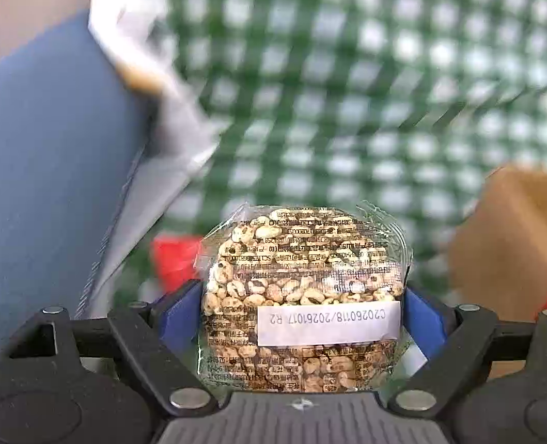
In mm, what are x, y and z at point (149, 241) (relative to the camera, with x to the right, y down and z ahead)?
(-122, 20, 363)

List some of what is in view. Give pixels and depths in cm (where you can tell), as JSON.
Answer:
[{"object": "blue cushion", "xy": [5, 185], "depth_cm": 19.6}, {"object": "cardboard box", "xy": [537, 221]}, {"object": "round puffed-grain snack", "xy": [300, 263], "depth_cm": 12.5}]

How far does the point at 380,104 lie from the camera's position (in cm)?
50.2

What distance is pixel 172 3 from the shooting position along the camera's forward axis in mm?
386

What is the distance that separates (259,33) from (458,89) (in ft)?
0.968

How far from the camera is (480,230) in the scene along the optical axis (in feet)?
1.090

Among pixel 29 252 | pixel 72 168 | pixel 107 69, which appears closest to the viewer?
pixel 29 252

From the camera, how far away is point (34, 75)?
272 mm

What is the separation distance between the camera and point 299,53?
46.0 cm

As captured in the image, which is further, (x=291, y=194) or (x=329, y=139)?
(x=329, y=139)

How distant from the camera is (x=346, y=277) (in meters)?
0.123

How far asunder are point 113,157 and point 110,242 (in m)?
0.078

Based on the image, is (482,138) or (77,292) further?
(482,138)

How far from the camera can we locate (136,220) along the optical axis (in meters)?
0.350

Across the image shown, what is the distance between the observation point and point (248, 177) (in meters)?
0.449

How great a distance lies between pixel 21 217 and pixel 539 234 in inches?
14.33

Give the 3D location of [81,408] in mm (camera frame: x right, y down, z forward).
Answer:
(-35, 34, 57)

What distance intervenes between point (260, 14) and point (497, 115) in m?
0.402
